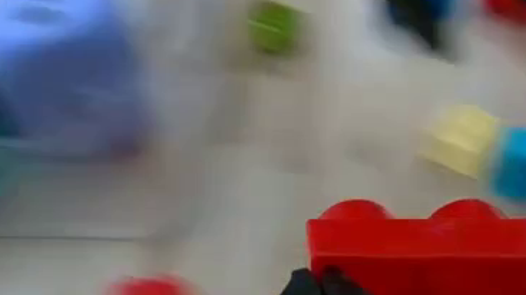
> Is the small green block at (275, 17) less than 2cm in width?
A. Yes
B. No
B. No
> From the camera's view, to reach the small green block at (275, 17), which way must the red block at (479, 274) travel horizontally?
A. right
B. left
B. left
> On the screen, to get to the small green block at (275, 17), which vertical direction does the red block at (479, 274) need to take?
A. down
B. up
B. up
